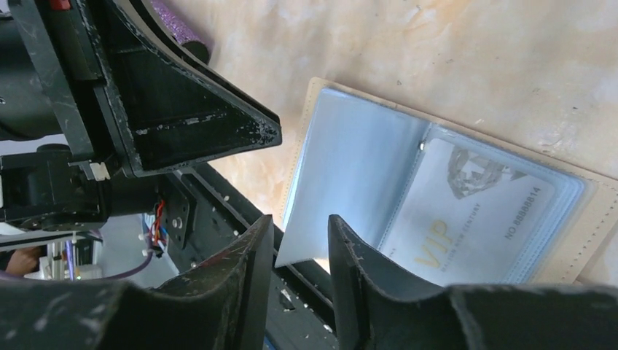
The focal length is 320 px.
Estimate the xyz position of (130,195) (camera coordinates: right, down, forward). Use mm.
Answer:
(-214, 21, 374)

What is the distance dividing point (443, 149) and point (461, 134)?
11mm

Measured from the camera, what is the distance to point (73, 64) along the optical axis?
139 millimetres

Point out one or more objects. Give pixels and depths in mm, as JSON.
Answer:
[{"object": "card holder", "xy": [350, 153], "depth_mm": 188}, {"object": "pale credit card", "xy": [466, 211], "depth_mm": 154}]

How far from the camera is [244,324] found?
73 millimetres

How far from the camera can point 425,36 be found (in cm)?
16.4

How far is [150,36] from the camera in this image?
147 mm

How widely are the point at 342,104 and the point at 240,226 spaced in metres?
0.173

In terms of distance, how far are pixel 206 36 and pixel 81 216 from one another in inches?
9.02

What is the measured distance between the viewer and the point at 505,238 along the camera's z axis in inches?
5.63

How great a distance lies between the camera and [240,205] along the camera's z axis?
0.304 meters

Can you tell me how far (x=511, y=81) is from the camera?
138 mm

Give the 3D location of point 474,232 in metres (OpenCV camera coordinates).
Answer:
(0.080, 0.027, 0.152)

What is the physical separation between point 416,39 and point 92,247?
32.97 inches

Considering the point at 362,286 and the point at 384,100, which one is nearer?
the point at 362,286

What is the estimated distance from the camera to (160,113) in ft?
0.548

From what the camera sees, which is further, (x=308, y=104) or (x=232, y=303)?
(x=308, y=104)

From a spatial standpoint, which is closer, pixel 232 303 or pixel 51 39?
pixel 232 303
